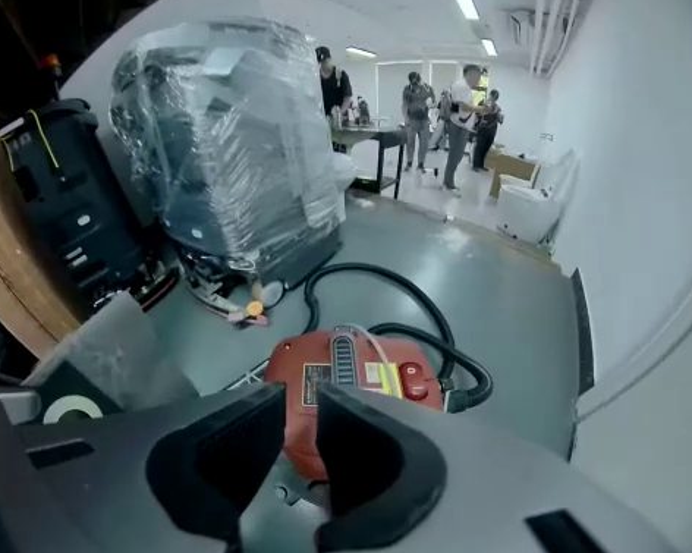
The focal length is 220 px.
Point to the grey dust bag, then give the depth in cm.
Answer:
(110,346), 14.1 cm

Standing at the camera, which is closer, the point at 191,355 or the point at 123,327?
the point at 123,327

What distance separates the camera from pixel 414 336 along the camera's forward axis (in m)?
0.775

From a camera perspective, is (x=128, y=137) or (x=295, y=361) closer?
(x=295, y=361)

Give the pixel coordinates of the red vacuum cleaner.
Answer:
[351,370]

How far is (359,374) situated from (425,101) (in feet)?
13.527

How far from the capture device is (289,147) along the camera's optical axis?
0.653m

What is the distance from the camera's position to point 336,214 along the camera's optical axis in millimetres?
1076

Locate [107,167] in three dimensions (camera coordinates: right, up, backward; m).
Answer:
(-0.989, 0.478, -0.550)

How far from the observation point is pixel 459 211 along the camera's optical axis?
7.651 ft

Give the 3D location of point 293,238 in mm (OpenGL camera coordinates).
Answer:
(-201, 150, -843)

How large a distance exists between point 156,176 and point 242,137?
338 millimetres

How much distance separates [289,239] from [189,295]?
0.608 m

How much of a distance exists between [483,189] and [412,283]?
2.935 meters

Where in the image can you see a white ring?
[72,404]

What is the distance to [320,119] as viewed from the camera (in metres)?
0.752

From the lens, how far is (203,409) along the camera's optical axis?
0.062 meters

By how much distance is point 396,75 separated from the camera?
4151 millimetres

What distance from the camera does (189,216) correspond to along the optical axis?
0.599 metres

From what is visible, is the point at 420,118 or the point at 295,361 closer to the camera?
the point at 295,361
